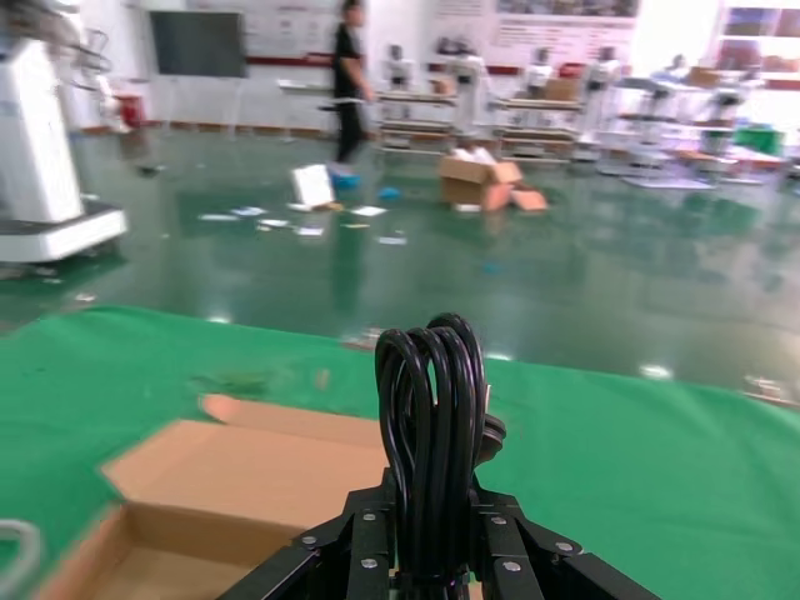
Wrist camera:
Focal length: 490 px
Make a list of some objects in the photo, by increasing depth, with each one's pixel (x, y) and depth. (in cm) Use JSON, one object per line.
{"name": "open cardboard box", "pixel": [204, 504], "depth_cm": 43.2}
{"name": "open cardboard box", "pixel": [463, 181], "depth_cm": 433.7}
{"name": "white paper sheet", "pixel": [366, 211], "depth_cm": 435.8}
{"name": "black display board", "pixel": [185, 43], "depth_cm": 650.1}

